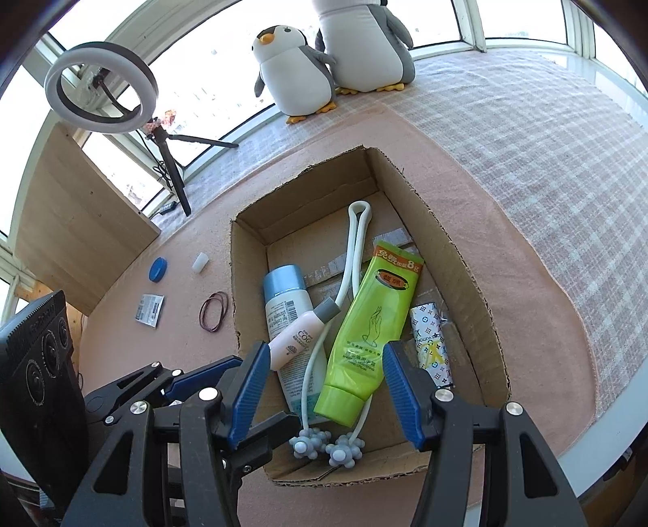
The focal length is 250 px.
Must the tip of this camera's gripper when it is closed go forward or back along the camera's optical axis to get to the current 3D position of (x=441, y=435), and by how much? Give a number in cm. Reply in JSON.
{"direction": "back", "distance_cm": 7.2}

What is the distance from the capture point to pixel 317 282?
250 millimetres

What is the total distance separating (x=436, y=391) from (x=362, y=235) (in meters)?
0.17

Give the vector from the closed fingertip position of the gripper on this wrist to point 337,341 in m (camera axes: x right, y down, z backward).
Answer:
(0.007, 0.005, -0.044)

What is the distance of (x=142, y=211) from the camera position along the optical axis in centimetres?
56.2

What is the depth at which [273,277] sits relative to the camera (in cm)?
23.4

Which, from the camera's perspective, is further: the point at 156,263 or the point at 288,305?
the point at 156,263

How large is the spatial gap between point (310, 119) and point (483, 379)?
0.49 m

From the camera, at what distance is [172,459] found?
23.8cm

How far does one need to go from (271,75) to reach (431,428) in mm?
521

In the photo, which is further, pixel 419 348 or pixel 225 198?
pixel 225 198

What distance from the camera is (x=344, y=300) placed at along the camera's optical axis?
204 millimetres

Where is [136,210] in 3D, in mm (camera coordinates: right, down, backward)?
(-426, -161, -429)

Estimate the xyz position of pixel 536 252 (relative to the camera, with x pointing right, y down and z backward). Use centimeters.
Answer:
(19.6, -2.7, -17.0)

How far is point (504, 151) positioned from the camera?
0.23 metres

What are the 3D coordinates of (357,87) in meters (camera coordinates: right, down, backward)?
(0.062, -0.382, -0.382)

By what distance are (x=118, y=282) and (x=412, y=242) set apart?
72.1 centimetres

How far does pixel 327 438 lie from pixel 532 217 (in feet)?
0.94

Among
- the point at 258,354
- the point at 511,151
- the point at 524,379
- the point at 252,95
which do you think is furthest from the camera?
the point at 252,95

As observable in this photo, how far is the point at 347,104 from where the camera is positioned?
1.282 feet

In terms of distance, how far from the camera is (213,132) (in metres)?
0.48

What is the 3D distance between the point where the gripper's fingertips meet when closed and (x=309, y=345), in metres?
0.07

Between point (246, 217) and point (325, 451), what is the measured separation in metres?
0.24

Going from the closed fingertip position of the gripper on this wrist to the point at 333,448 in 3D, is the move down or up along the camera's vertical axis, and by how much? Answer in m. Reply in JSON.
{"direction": "down", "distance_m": 0.075}

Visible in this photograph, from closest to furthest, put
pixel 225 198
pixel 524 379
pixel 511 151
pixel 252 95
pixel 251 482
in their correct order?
1. pixel 524 379
2. pixel 251 482
3. pixel 511 151
4. pixel 225 198
5. pixel 252 95

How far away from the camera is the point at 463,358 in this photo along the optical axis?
0.17 metres
